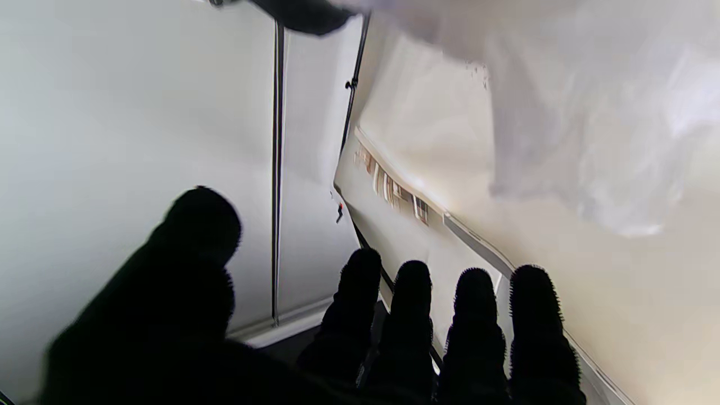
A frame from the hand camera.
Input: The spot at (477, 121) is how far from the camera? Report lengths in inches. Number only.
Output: 24
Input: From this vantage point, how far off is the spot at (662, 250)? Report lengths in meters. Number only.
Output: 0.39
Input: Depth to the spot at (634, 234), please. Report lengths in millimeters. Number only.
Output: 413
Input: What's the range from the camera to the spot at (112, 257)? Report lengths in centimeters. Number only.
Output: 86
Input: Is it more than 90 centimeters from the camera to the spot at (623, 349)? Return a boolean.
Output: false
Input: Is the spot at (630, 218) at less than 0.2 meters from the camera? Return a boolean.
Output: false
